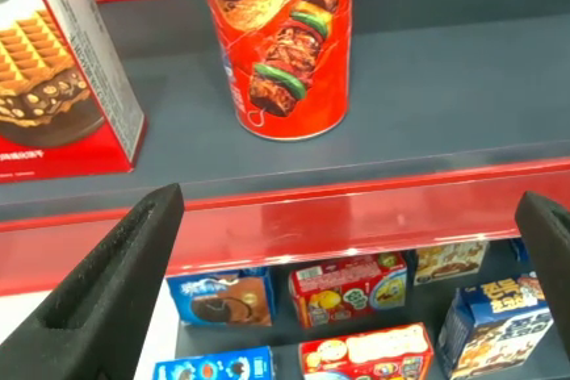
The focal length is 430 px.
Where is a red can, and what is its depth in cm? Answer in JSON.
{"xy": [281, 23], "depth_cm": 18.2}
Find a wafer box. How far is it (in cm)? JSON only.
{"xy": [19, 111], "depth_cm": 18.9}
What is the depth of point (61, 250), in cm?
21.2
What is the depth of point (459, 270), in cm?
58.3
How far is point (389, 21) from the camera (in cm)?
30.8
